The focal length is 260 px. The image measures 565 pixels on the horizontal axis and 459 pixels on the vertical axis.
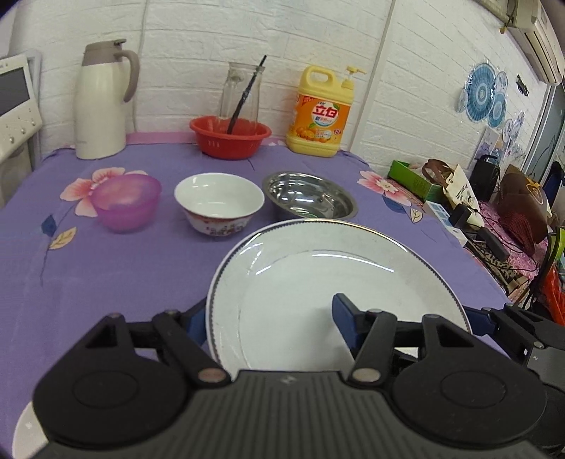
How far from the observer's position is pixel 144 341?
0.273ft

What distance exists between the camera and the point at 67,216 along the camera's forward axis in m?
0.276

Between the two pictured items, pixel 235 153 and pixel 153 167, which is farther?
pixel 235 153

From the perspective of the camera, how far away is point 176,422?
41 mm

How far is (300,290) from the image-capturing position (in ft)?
0.548

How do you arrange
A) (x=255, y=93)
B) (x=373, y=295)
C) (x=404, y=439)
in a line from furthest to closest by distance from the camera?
(x=255, y=93), (x=373, y=295), (x=404, y=439)

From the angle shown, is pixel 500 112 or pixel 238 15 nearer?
pixel 238 15

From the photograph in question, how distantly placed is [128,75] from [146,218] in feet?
1.202

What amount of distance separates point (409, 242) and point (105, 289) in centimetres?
45.4

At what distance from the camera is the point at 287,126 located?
715 mm

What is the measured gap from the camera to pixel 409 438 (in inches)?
1.46

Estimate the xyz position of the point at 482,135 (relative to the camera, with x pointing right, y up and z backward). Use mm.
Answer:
(1013, 528, -1048)

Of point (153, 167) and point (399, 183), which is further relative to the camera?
point (399, 183)

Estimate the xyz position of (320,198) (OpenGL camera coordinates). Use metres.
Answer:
(0.046, 0.059, -0.419)

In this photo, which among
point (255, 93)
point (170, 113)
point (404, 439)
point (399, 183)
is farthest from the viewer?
point (399, 183)

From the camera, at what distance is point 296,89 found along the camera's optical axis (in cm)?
64.9

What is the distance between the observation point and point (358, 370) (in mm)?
62

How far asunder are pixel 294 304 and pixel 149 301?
15.7 cm

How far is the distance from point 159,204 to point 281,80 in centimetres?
48.4

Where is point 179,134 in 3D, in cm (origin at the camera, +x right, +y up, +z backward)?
(-28.4, 25.5, -59.2)

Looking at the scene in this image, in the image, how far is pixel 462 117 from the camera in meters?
0.924

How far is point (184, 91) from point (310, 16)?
1.270 feet

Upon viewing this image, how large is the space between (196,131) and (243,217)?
0.987 ft
